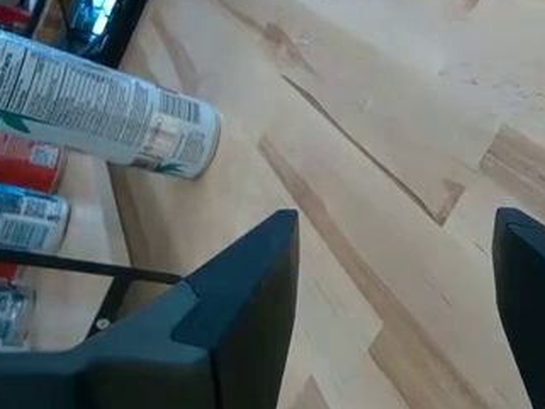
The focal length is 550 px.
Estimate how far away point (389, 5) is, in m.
0.272
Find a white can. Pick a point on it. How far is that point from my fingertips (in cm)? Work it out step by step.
Where the fingertips would meet: at (407, 244), depth ≈ 10.9 cm
White can: at (26, 90), depth ≈ 29.8 cm
Ahead = object depth - fingertip depth = 29.8 - 10.9 = 18.9 cm
Right of the fingertips ≈ -18.8 cm
Down from the fingertips ≈ -5.1 cm
Distance = sqrt(ahead^2 + right^2 + down^2) = sqrt(18.9^2 + (-18.8)^2 + (-5.1)^2) = 27.1 cm
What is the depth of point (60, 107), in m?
0.313
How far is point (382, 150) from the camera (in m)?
0.247
